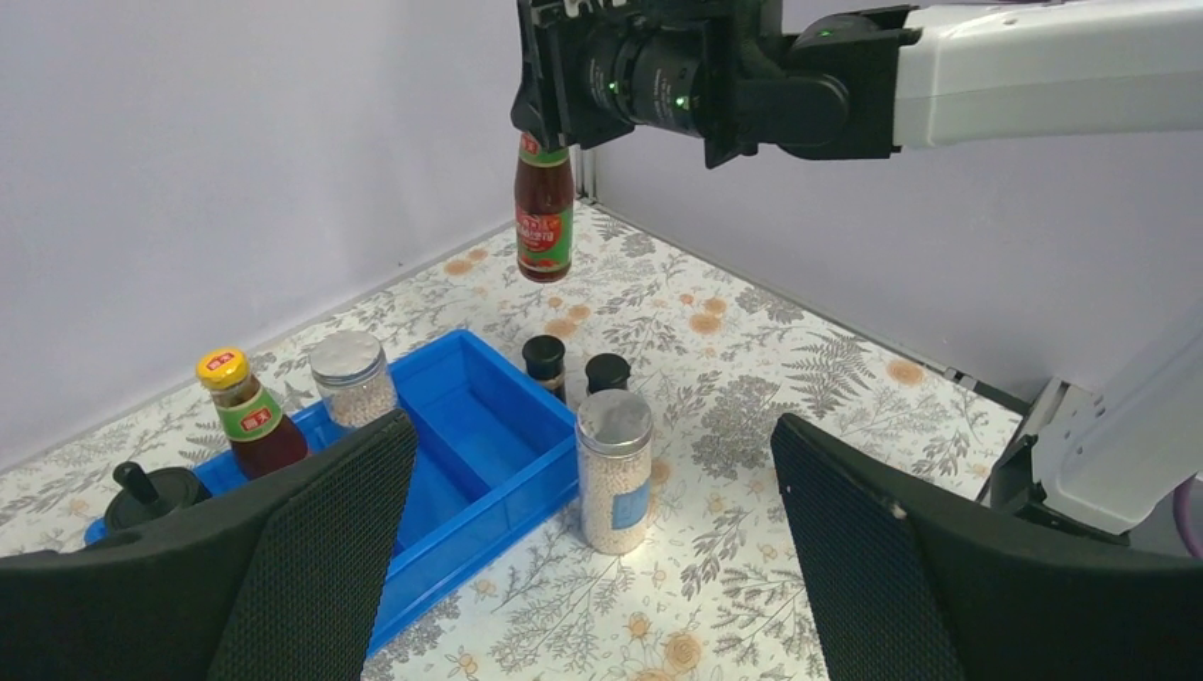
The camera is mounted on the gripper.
- Please work out how wide the jar at (616, 412) is. No need to be exact. Say it as you would aloud.
- five centimetres
- How far apart are the jar at (616, 412) and the tiny black-capped bottle at (545, 346) in real space, point to point? No need to be exact. Say it as you would aloud.
- fifteen centimetres
- What's farther from the viewpoint: the red-labelled sauce bottle at (545, 190) or the blue plastic tray at (478, 417)?
- the blue plastic tray
